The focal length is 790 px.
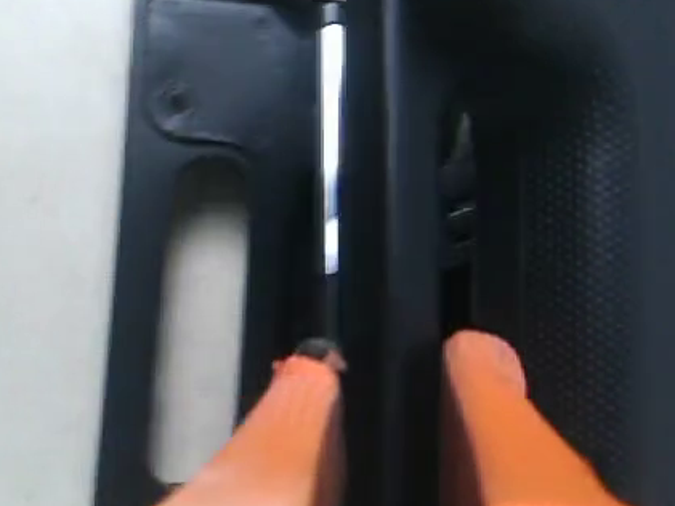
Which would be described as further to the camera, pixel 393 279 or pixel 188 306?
pixel 188 306

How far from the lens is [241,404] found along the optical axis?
0.241 meters

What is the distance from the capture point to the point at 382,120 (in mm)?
113

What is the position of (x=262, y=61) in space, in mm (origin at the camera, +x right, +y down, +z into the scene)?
(-23, -59, 242)

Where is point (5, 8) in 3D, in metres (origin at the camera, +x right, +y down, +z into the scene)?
(-0.102, -0.076, 0.250)

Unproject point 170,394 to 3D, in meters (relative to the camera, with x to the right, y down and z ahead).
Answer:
(-0.051, 0.043, 0.253)

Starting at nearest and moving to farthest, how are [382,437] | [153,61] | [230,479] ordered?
[230,479]
[382,437]
[153,61]

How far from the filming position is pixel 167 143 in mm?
238

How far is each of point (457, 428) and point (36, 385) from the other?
191mm

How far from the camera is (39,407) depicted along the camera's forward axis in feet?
0.834

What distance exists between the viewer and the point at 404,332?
0.371 feet

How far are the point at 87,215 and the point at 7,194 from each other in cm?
2.4

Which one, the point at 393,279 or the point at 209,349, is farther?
the point at 209,349

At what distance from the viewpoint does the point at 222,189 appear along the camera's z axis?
0.834 ft

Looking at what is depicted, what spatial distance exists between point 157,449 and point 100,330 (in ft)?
0.134

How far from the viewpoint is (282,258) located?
240mm

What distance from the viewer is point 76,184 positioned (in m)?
0.256

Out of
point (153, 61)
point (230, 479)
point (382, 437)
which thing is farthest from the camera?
point (153, 61)

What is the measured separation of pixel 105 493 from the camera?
0.754 feet

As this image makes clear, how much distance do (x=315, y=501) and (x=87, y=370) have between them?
7.39 inches

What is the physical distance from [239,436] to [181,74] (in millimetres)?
168

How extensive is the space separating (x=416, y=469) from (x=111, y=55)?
0.189 meters

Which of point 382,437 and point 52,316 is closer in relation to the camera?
point 382,437
